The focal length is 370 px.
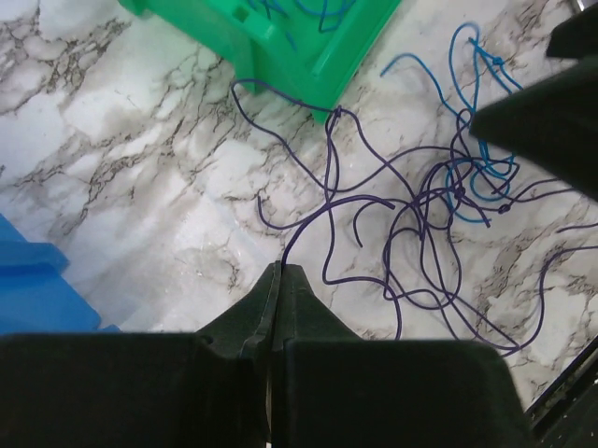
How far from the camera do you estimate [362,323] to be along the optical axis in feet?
0.80

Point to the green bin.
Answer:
(299, 48)

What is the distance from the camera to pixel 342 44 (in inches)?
8.16

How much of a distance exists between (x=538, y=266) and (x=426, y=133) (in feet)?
0.41

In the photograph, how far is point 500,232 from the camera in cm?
25.7

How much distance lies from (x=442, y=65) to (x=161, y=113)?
0.651 ft

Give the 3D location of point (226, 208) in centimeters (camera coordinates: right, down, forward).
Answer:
(-4.9, -1.3, 23.9)

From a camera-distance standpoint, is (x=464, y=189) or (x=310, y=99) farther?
(x=464, y=189)

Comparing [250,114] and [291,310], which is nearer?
[291,310]

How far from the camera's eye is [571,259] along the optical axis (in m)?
0.26

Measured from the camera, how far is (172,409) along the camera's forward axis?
0.03m

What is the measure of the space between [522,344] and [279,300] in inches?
9.02

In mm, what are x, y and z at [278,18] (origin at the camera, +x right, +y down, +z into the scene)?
(-15, -143, 247)

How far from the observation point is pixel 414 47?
0.850 ft

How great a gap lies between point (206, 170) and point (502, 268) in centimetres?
21.4

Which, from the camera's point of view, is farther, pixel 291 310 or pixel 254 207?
pixel 254 207

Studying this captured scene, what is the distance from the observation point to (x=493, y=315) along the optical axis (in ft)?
0.83

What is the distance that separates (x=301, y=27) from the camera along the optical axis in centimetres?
24.9
